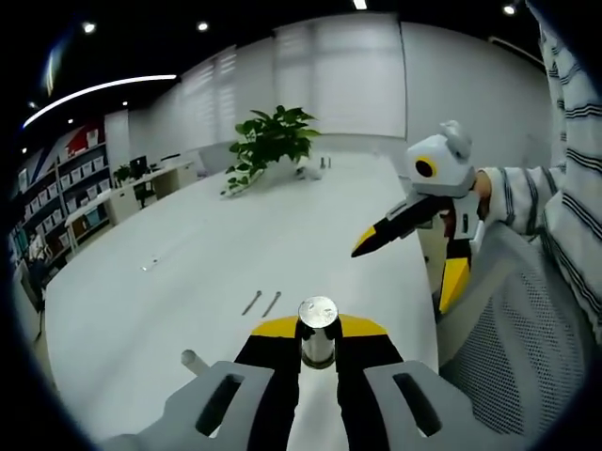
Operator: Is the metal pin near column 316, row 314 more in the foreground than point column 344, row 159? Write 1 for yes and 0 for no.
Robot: 1
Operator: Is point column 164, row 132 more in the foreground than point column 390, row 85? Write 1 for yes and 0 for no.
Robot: 0
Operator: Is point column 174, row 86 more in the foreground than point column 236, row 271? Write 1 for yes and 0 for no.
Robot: 0
